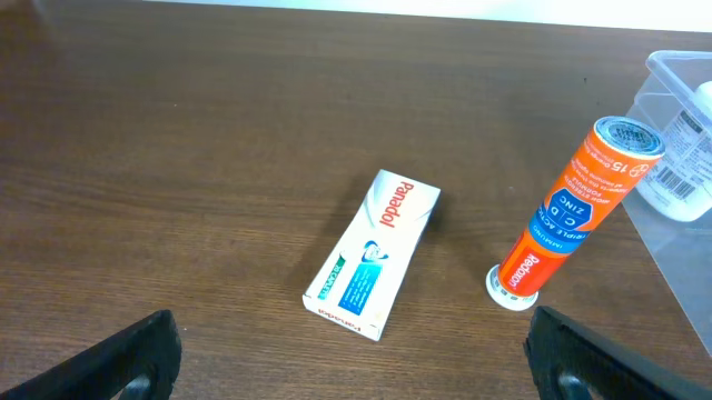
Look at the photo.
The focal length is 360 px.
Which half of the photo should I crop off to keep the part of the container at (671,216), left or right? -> left
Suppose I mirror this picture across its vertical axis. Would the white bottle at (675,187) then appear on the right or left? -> left
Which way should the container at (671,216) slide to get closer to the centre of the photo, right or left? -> left
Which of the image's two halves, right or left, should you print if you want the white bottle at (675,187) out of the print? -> left
